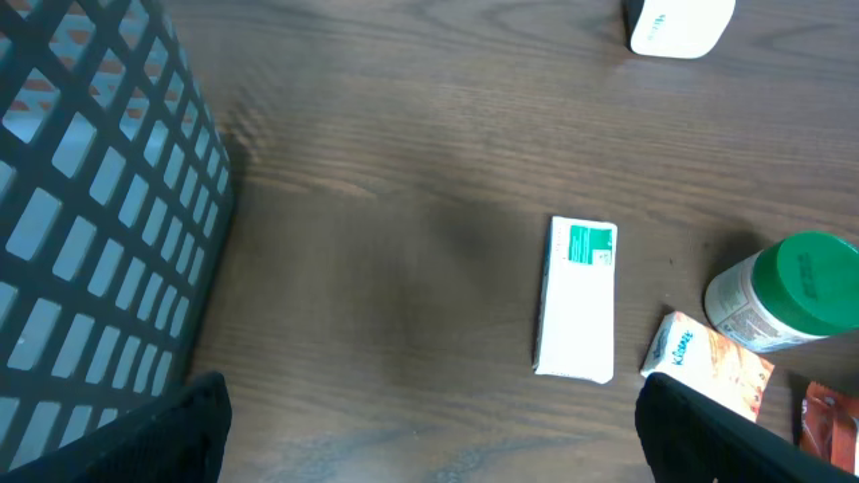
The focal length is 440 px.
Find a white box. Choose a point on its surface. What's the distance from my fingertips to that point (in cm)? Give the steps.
Where the fingertips would meet: at (428, 396), depth ~ 9.5 cm
White box: at (573, 354), depth ~ 30.4 cm
Ahead = object depth - fingertip depth = 30.4 - 9.5 = 20.9 cm
Right of the fingertips ~ 10.0 cm
Down from the fingertips ~ 4.5 cm
Total distance = sqrt(ahead**2 + right**2 + down**2) = sqrt(20.9**2 + 10.0**2 + 4.5**2) = 23.6 cm
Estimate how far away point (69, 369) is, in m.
0.186
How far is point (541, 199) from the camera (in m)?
0.385
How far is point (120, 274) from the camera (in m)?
0.214
